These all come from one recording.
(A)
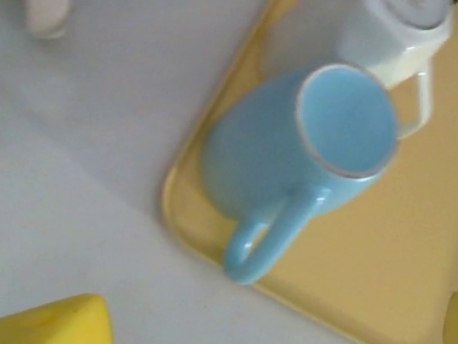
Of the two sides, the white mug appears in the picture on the right.
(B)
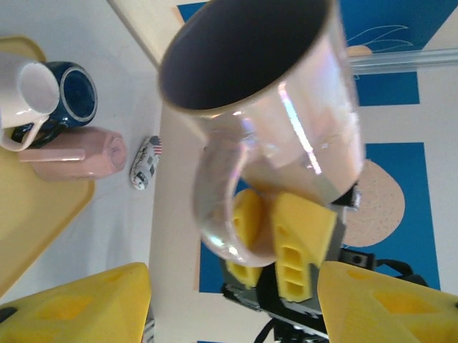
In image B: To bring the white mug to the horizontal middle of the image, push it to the right.
